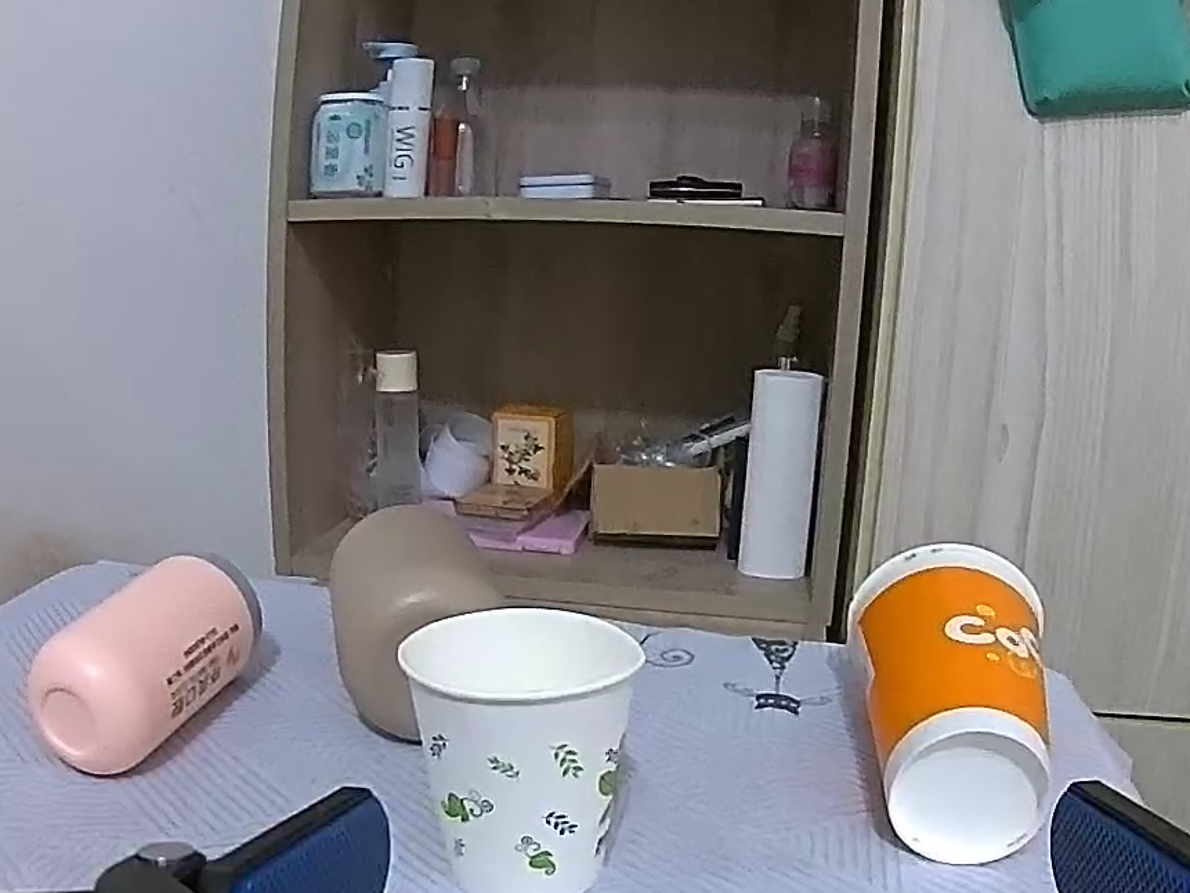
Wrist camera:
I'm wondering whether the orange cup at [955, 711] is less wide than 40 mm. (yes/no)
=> no
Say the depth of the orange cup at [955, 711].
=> 0.355 m
